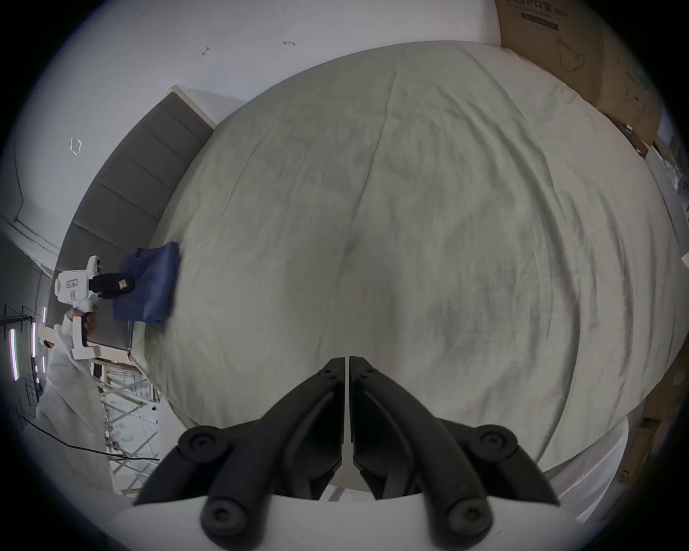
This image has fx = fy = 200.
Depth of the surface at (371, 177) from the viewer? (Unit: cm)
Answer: about 21.1 cm
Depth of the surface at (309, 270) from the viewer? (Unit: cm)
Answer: about 19.9 cm
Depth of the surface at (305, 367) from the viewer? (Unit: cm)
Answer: about 16.9 cm
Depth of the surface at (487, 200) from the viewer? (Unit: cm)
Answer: about 15.4 cm
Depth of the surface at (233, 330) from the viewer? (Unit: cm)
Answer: about 21.3 cm
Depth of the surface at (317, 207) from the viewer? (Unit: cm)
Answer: about 22.4 cm
